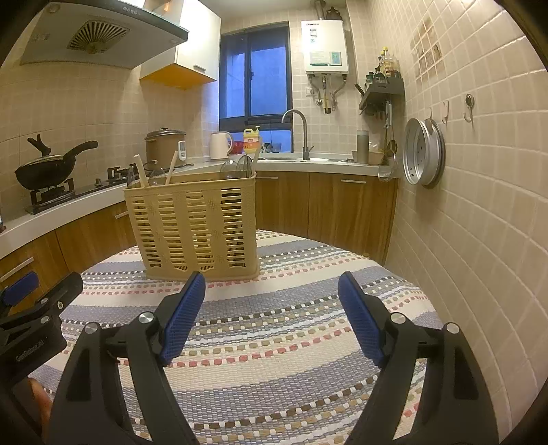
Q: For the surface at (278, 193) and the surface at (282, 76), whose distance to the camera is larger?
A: The surface at (282, 76)
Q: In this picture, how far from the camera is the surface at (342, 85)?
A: 4.5 feet
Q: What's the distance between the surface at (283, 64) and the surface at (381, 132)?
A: 3.6 feet
